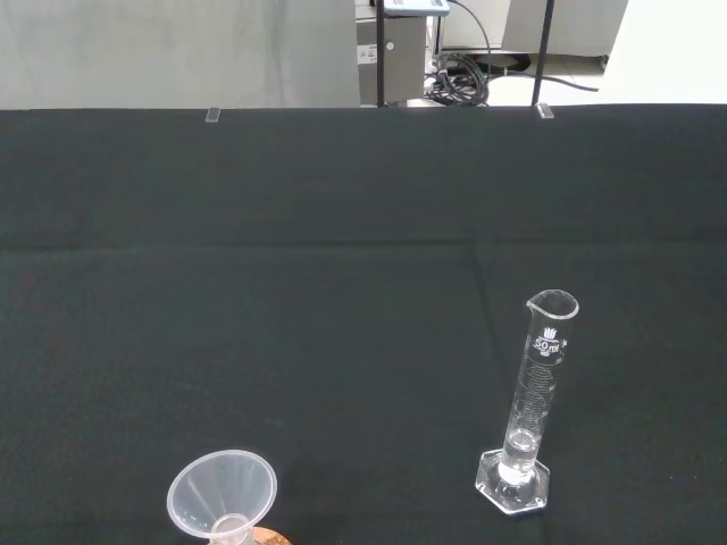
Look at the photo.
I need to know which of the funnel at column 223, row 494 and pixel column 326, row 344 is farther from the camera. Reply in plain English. Pixel column 326, row 344 is more distant.
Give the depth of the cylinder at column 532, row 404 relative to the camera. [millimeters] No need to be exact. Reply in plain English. Estimated at 487 millimeters.
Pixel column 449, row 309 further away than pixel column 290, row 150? nope
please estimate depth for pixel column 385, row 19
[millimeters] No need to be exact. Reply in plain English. It's about 2050 millimeters away.
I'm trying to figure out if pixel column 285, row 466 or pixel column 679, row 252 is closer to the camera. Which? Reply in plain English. I'd say pixel column 285, row 466.
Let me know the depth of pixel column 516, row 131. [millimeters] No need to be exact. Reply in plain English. Close to 1009 millimeters.
